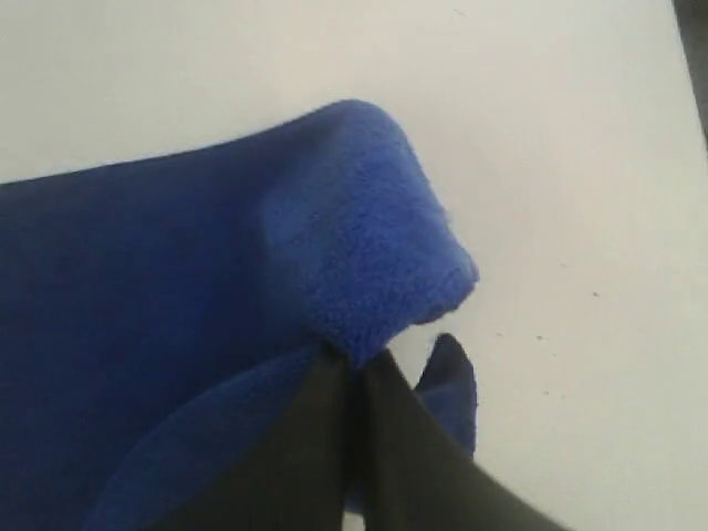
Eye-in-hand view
> How far apart are the point at x=289, y=450 and the point at x=569, y=165 in real space, point to point?
(A) 9.4 inches
(B) 4.4 inches
(C) 2.0 inches
(D) 1.0 inches
A
> Give me the depth of the point at x=118, y=64.
(A) 10.2 inches
(B) 17.7 inches
(C) 5.9 inches
A
> Which one is less deep in the scene, the point at x=569, y=165 or the point at x=289, y=450?
(A) the point at x=569, y=165
(B) the point at x=289, y=450
B
